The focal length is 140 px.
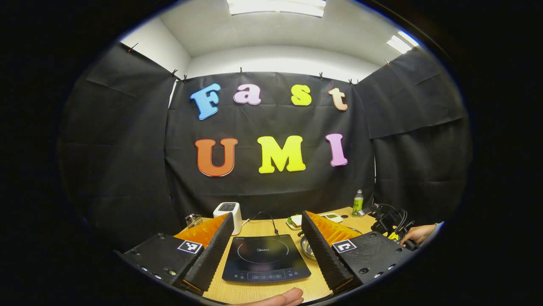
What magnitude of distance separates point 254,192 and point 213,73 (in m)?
1.352

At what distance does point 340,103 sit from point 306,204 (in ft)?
3.516

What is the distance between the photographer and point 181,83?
0.898 metres

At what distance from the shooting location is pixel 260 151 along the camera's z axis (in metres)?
0.938

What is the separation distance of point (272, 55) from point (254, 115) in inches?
49.29

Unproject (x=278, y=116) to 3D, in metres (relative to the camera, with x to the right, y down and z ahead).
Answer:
(0.064, -0.334, 1.003)

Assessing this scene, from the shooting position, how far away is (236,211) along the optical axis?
60.4 cm

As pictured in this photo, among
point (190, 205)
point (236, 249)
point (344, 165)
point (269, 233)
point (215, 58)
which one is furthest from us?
point (215, 58)

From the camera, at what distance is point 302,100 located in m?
1.060

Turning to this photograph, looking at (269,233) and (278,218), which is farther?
(278,218)

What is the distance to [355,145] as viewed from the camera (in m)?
1.017

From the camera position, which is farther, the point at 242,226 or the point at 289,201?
the point at 289,201

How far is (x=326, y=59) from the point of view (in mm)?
1282

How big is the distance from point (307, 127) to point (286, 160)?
348 millimetres

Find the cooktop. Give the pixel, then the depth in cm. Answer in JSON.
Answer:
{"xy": [265, 257], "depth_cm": 34.4}

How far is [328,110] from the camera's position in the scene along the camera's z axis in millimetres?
1067

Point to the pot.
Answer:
(307, 248)

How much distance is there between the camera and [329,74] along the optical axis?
123.2cm

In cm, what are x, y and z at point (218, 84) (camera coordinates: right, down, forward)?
(-45.1, -69.8, 97.8)
